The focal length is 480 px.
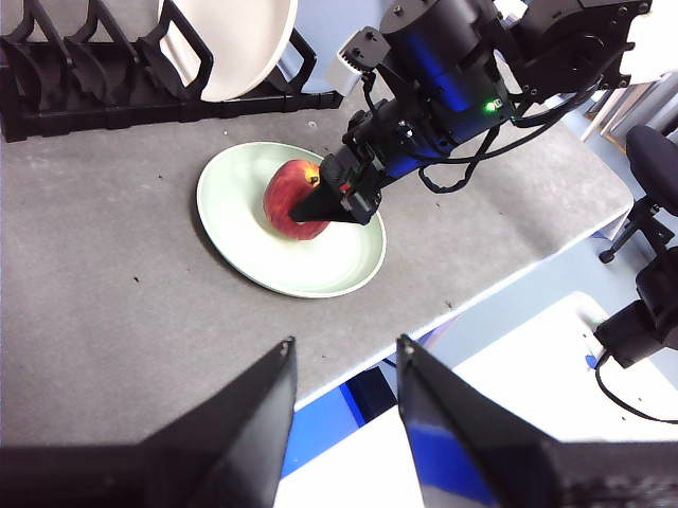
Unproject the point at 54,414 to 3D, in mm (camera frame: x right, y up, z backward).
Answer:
(-192, -105, -317)

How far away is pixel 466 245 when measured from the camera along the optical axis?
2.003 feet

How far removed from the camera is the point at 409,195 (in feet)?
2.04

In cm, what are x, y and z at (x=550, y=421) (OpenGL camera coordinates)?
(20.9, -17.2, -49.6)

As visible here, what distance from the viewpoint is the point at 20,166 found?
1.356 ft

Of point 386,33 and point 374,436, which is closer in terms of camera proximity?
point 386,33

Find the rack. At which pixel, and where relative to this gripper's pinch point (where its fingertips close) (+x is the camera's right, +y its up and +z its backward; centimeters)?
(64, 64), offset (-24.4, 19.2, -28.4)

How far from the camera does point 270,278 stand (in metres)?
0.44

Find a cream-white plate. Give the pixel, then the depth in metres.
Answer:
[238, 43], 0.525 metres

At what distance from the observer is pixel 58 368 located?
334mm

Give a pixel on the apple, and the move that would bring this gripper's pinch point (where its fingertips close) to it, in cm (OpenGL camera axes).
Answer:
[293, 197], offset (-4.8, 7.9, -30.4)

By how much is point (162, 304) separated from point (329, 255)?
17.1 cm

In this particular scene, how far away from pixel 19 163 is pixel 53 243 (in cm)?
8.9

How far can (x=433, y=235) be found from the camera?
59.4cm

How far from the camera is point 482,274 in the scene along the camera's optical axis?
0.59 m

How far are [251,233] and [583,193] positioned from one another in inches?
24.45

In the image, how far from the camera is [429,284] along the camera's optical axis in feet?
1.77

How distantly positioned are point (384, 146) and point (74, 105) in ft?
0.99

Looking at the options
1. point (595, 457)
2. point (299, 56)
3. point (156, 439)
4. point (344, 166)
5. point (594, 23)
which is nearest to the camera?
point (595, 457)

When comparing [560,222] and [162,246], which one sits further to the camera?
[560,222]
